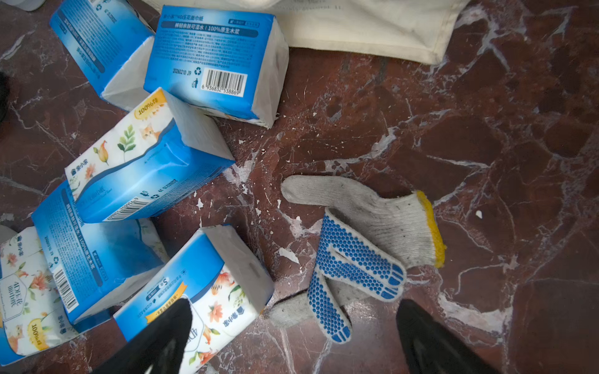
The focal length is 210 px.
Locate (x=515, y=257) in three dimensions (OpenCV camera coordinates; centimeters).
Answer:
(21.7, 6.3, 20.4)

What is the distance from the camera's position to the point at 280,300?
0.250 m

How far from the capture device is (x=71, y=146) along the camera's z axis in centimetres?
33.6

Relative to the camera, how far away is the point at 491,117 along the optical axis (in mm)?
216

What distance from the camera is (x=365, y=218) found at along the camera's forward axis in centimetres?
22.4

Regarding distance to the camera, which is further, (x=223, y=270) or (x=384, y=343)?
(x=384, y=343)

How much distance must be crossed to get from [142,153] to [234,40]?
0.433ft

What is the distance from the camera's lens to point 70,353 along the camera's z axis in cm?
31.0

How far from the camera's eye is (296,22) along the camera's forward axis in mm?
230

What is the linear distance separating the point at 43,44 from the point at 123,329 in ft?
1.559

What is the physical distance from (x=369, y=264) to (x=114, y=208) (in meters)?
0.254

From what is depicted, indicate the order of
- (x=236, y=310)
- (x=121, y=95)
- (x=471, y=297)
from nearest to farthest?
(x=236, y=310) < (x=471, y=297) < (x=121, y=95)

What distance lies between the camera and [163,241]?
0.291m

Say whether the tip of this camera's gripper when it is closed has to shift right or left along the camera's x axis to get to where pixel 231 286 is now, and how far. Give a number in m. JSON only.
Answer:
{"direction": "left", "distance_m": 0.055}

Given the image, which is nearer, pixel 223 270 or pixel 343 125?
pixel 223 270

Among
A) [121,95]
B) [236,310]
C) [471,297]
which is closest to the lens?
[236,310]

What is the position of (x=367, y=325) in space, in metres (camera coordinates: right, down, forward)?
(0.081, 0.139, 0.228)

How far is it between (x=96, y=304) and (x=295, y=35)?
0.356 meters

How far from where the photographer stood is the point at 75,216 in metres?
0.229

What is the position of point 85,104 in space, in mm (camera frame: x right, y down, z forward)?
(-331, -124, 335)

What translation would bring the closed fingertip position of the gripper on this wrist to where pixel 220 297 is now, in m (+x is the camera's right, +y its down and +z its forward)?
(-0.065, 0.040, 0.091)

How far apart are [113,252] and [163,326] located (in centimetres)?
20.3

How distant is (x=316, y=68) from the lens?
0.846 ft

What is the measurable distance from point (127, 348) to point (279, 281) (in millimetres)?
198

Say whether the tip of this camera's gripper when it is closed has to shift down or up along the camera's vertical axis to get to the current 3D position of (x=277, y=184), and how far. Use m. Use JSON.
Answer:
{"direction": "up", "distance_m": 0.055}

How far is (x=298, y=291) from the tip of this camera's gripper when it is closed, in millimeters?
163

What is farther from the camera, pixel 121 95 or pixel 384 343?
pixel 121 95
